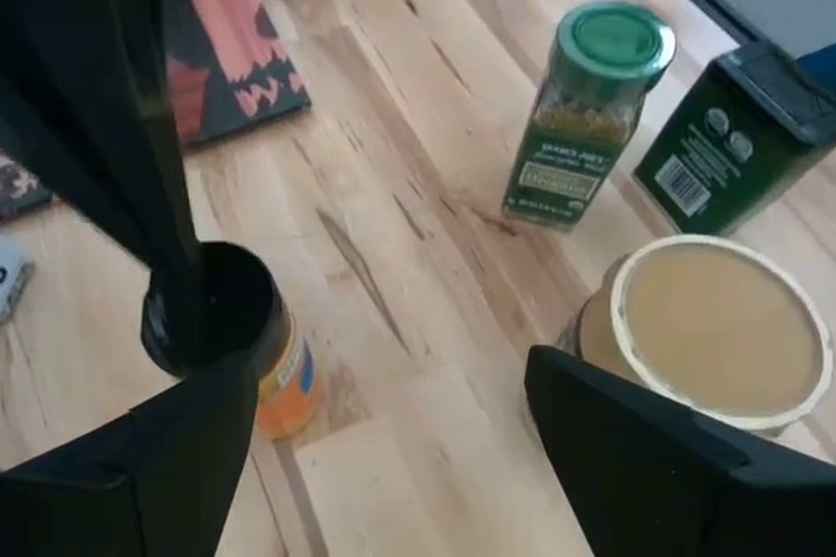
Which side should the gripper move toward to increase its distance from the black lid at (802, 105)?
left
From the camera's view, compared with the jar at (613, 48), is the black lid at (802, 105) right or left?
right
